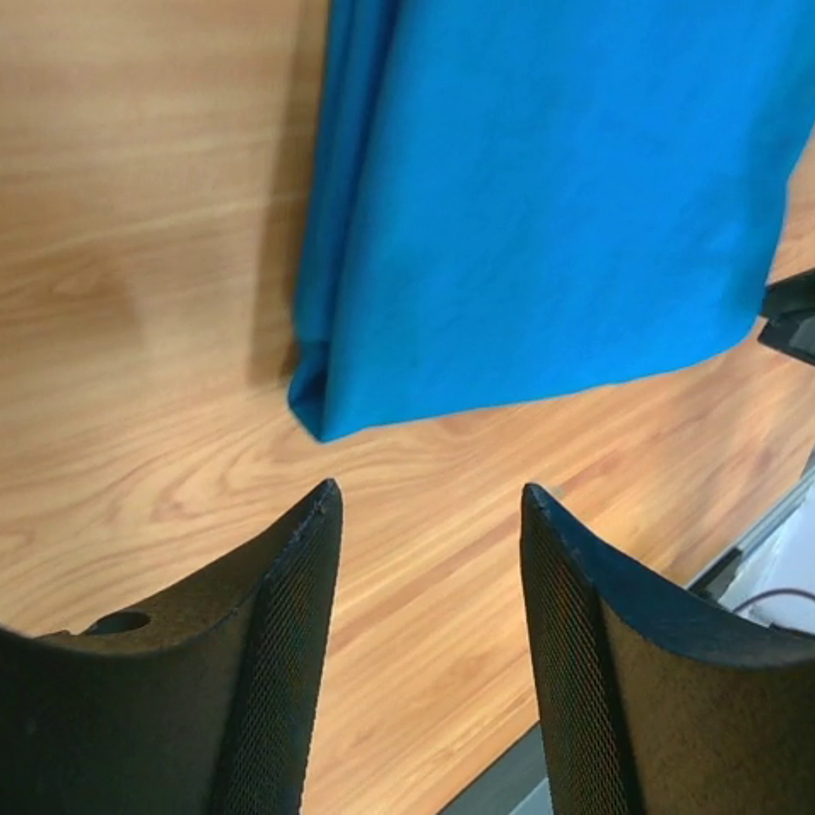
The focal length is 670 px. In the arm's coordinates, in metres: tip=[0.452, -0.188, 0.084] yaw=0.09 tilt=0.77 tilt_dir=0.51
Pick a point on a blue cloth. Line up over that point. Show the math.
Blue cloth: pixel (549, 199)
Where the gripper would land: (271, 384)
Error right in the picture ≈ 0.091 m
Error up in the picture ≈ 0.042 m
Picture right, in the arm's axes = (cos(yaw), sin(yaw)) = (cos(0.09), sin(0.09)) = (0.996, 0.090)
Picture up, in the arm's axes = (-sin(yaw), cos(yaw)) = (-0.090, 0.996)
Move = error right * picture right + error up * picture up = 0.091 * (0.996, 0.090) + 0.042 * (-0.090, 0.996) = (0.087, 0.050) m
New position = tip + move = (0.452, -0.188) + (0.087, 0.050) = (0.539, -0.138) m
Length of the move = sqrt(0.087^2 + 0.050^2) = 0.100 m
Lined up already (within 0.02 m)? 0.100 >= 0.02, so no
